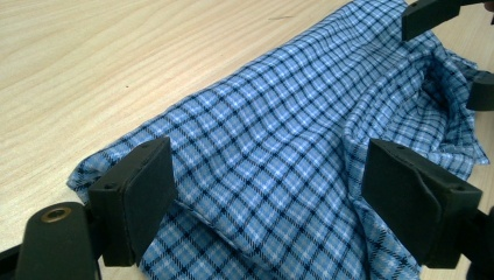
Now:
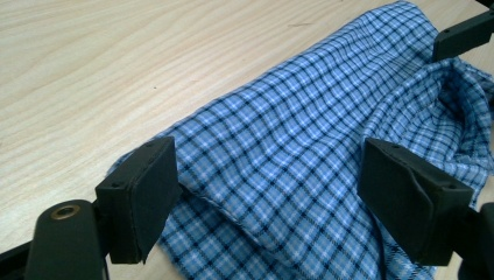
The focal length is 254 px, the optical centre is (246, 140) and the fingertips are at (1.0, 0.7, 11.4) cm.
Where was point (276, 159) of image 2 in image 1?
[253, 157]
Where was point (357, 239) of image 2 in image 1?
[339, 237]
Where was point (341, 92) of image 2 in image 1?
[323, 85]
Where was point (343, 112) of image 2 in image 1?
[324, 105]
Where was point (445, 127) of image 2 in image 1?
[430, 117]
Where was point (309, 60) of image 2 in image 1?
[288, 52]
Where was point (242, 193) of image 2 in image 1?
[216, 193]
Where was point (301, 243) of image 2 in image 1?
[279, 244]
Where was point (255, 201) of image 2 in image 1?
[229, 201]
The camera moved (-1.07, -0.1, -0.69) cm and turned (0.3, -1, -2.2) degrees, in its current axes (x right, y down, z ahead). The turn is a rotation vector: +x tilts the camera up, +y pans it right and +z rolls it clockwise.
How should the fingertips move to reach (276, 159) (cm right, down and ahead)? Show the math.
In image 1: (253, 157)
Lens distortion: small
With the camera's turn undone = (253, 157) rotated by (-0.3, 1, 2.2) degrees = (257, 159)
Disparity in x = 257 - 276 = -19 px
Pixels from centre = 257 - 246 = 11 px
Depth = (focal length * move right - pixels from centre * move ahead) / disparity = (254 * (-1.07) - 11 * (-0.69)) / (-19) = (-271.78 - (-7.59)) / (-19) = -264.19 / (-19) = 13.9 cm
Right of the camera = (x - centre x) * depth / focal length = (276 - 246) * 13.9 / 254 = 1.6 cm
Down from the camera = (y - centre y) * depth / focal length = (159 - 140) * 13.9 / 254 = 1.0 cm
Offset = (right, down, depth) - fingertips = (1.6, 1.0, 13.9) - (1.0, 0.7, 11.4) = (0.6, 0.3, 2.5) cm
Would closing now pinch that exact spot? no
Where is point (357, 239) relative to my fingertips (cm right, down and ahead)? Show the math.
In image 1: (339, 237)
Lens distortion: small
With the camera's turn undone = (339, 237) rotated by (-0.3, 1, 2.2) degrees = (340, 243)
Disparity in x = 340 - 357 = -17 px
Pixels from centre = 340 - 246 = 94 px
Depth = (focal length * move right - pixels from centre * move ahead) / disparity = (254 * (-1.07) - 94 * (-0.69)) / (-17) = (-271.78 - (-64.86)) / (-17) = -206.92 / (-17) = 12.2 cm
Right of the camera = (x - centre x) * depth / focal length = (357 - 246) * 12.2 / 254 = 5.3 cm
Down from the camera = (y - centre y) * depth / focal length = (239 - 140) * 12.2 / 254 = 4.8 cm
Offset = (right, down, depth) - fingertips = (5.3, 4.8, 12.2) - (1.0, 0.7, 11.4) = (4.3, 4.1, 0.8) cm
Would closing now pinch that exact spot? no
